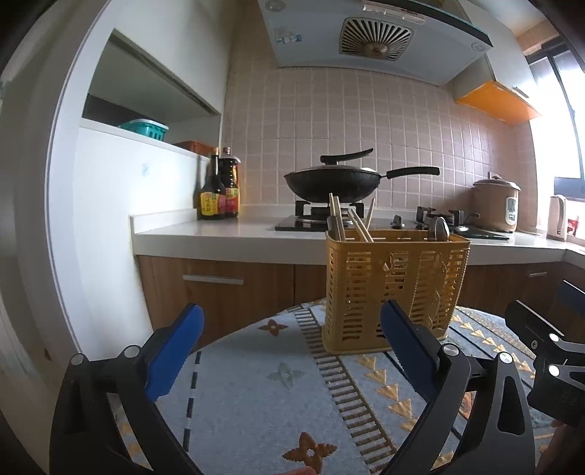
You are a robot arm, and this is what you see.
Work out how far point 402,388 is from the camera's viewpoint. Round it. Approximately 18 cm
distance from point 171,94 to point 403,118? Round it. Approximately 104 cm
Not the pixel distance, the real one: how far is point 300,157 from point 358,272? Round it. Approximately 84 cm
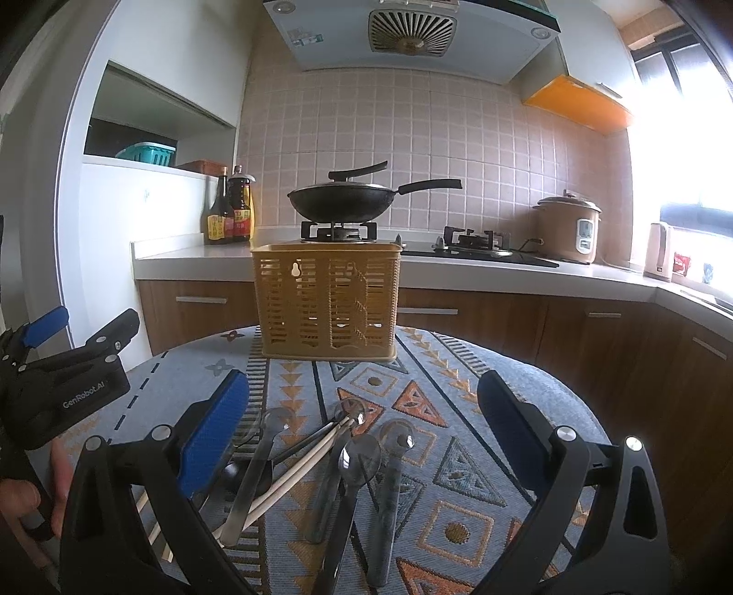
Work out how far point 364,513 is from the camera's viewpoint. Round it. Approximately 15 cm
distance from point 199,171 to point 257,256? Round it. Approximately 82 cm
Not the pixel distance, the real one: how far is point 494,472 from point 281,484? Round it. Approximately 17 cm
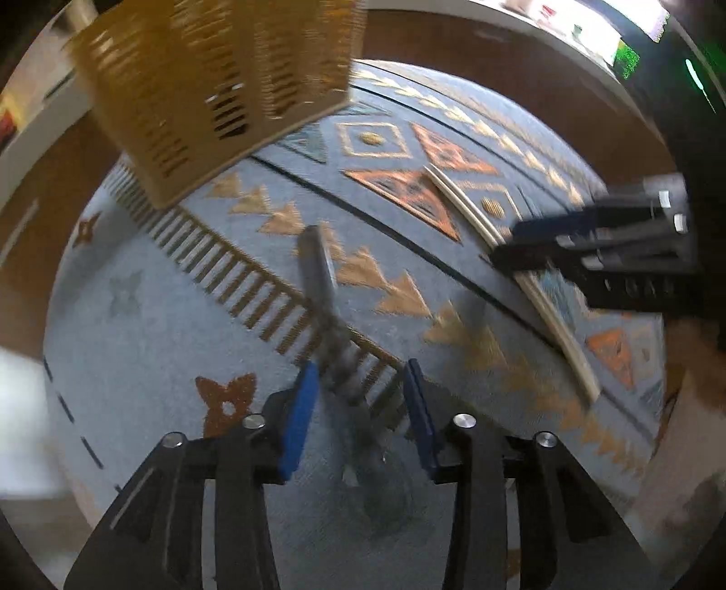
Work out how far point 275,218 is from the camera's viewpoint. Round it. Approximately 15 cm
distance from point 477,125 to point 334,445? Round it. Approximately 28 cm
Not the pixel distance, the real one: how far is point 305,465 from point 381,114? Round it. Approximately 25 cm
